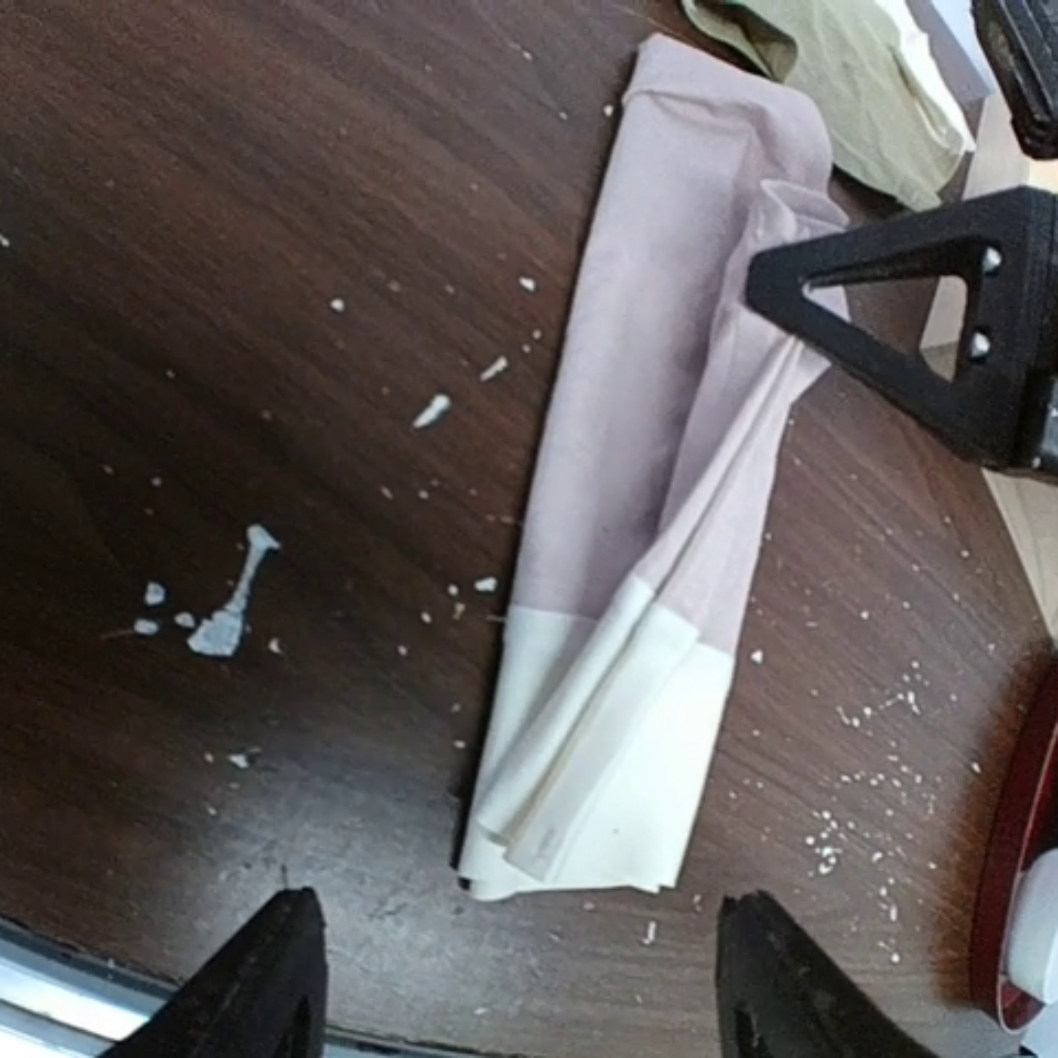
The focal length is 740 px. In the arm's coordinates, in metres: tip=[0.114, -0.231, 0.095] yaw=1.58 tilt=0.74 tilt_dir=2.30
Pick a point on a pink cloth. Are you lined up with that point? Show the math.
Pink cloth: at (679, 386)
Spot straight below the gripper: (318, 779)
Error right in the image ≈ 0.107 m
Error up in the image ≈ 0.104 m
Image right, in the arm's axes = (cos(yaw), sin(yaw)) = (cos(1.58), sin(1.58)) = (-0.009, 1.000)
Image up, in the arm's axes = (-sin(yaw), cos(yaw)) = (-1.000, -0.009)
Move = error right * image right + error up * image up = 0.107 * (-0.009, 1.000) + 0.104 * (-1.000, -0.009) = (-0.105, 0.106) m
New position = tip + move = (0.114, -0.231) + (-0.105, 0.106) = (0.009, -0.125) m
Length of the move = sqrt((-0.105)^2 + 0.106^2) = 0.149 m
Lined up (within 0.02 m)? 0.149 >= 0.02, so no
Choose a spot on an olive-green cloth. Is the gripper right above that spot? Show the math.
Olive-green cloth: at (856, 56)
Spot straight below the gripper: (318, 779)
Error right in the image ≈ 0.266 m
Error up in the image ≈ 0.321 m
Image right, in the arm's axes = (cos(yaw), sin(yaw)) = (cos(1.58), sin(1.58)) = (-0.009, 1.000)
Image up, in the arm's axes = (-sin(yaw), cos(yaw)) = (-1.000, -0.009)
Move = error right * image right + error up * image up = 0.266 * (-0.009, 1.000) + 0.321 * (-1.000, -0.009) = (-0.323, 0.263) m
New position = tip + move = (0.114, -0.231) + (-0.323, 0.263) = (-0.209, 0.032) m
Length of the move = sqrt((-0.323)^2 + 0.263^2) = 0.417 m
Lined up (within 0.02 m)? 0.417 >= 0.02, so no
